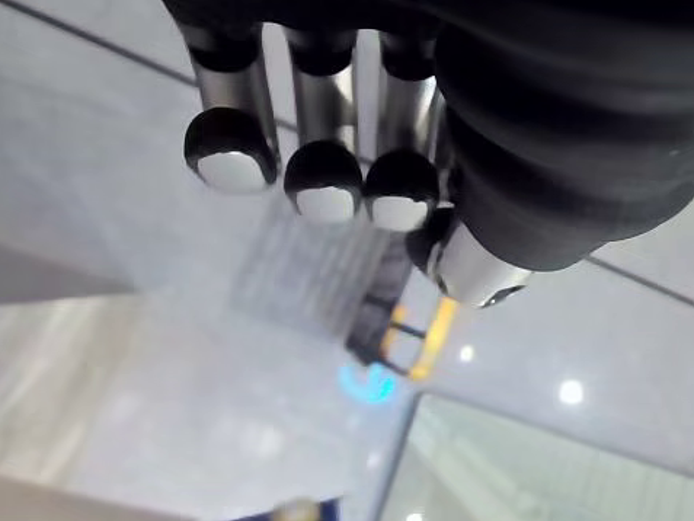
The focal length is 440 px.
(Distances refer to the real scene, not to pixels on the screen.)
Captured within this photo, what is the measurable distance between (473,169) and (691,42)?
0.036m

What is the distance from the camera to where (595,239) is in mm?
71

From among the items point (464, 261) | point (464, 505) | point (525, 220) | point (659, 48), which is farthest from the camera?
point (464, 505)

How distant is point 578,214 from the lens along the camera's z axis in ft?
0.216

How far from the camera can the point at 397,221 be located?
116 mm

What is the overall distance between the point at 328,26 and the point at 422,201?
0.044 m

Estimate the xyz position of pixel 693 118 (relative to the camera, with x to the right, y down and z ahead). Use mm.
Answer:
(42, -17, 50)

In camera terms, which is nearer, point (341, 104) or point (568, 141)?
point (568, 141)

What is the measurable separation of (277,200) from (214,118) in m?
0.330

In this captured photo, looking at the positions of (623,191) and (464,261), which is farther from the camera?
(464,261)

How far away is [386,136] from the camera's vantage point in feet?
0.395

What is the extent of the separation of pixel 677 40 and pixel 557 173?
0.024 metres

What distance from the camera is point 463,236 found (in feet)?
0.320

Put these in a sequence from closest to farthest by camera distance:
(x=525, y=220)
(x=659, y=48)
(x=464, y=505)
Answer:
(x=659, y=48), (x=525, y=220), (x=464, y=505)

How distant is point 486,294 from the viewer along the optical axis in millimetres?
108

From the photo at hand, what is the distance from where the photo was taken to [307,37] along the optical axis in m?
0.101

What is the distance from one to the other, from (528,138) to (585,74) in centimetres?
1.1

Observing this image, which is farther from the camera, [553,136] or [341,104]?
[341,104]

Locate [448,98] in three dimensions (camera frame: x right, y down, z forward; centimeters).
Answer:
(1.7, -2.6, 6.9)

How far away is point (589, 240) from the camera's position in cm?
7.2

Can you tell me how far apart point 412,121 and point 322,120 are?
0.085 feet

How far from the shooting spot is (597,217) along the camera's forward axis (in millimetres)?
65

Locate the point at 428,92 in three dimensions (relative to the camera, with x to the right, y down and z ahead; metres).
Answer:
(0.020, -0.041, 0.106)
